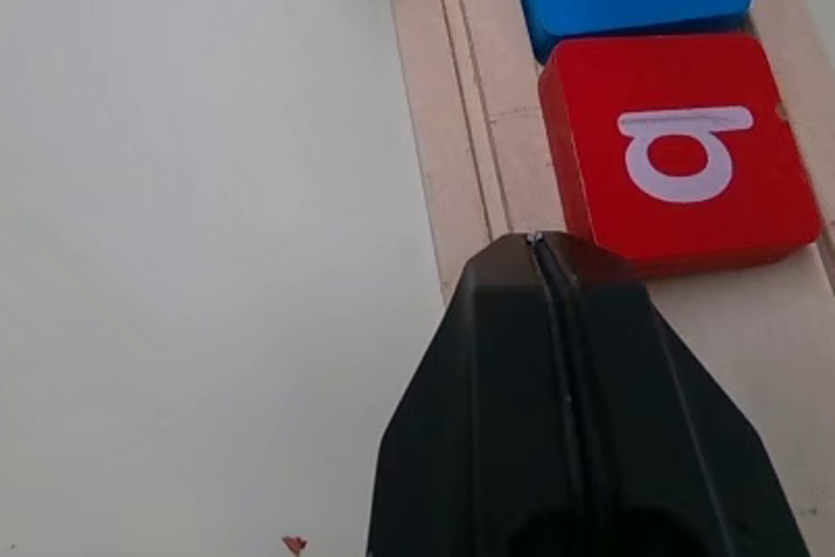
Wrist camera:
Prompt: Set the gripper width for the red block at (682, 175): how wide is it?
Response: ~1.1 inches.

